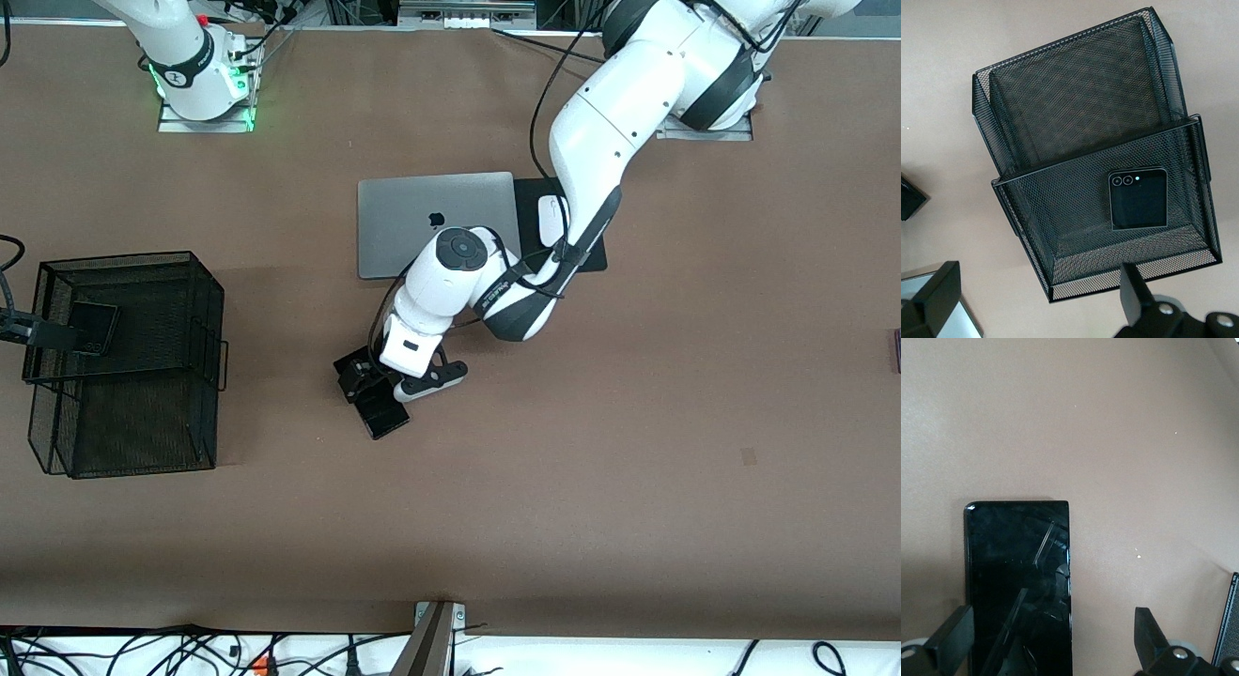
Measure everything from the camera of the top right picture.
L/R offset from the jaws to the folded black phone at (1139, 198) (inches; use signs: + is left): -4.3
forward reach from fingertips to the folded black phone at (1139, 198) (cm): 17.7
